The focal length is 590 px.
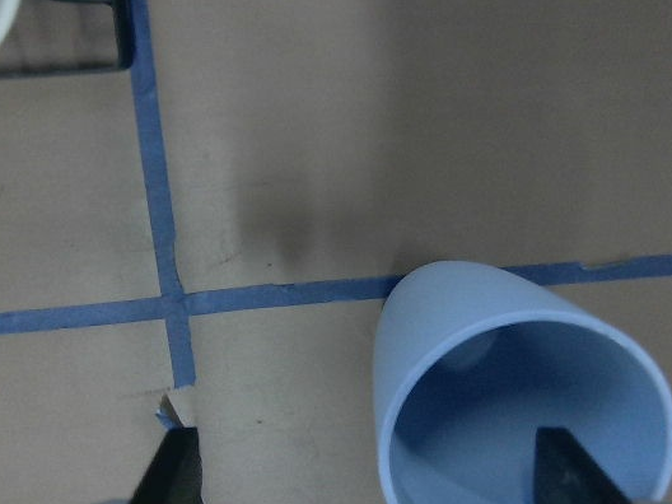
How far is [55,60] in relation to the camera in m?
0.20

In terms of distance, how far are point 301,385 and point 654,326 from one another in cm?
14.6

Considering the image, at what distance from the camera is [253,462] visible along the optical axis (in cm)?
24.9

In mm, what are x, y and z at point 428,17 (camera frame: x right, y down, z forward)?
(33, -83, 206)

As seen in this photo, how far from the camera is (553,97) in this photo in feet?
0.71

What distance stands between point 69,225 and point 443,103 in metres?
0.15

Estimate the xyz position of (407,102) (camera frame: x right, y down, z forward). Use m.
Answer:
(0.026, -0.055, 0.213)

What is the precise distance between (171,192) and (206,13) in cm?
6.5

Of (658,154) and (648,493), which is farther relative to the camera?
(658,154)

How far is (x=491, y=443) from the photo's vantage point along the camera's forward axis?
20.9 centimetres

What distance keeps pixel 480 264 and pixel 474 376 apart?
0.153 ft

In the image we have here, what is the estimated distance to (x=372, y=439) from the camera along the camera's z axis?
0.25 metres

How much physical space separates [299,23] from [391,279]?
101 mm

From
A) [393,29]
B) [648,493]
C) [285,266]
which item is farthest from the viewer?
[285,266]

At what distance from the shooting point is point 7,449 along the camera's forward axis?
0.788 ft

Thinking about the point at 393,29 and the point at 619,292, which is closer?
the point at 393,29

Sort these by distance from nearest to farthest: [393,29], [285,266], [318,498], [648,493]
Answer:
1. [648,493]
2. [393,29]
3. [285,266]
4. [318,498]

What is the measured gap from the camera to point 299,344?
236 millimetres

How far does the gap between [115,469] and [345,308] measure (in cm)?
11.8

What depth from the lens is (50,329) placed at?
0.23 metres

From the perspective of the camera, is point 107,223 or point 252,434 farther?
point 252,434

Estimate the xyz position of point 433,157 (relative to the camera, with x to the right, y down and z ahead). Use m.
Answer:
(0.036, -0.035, 0.220)

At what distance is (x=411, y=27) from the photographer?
0.21 metres
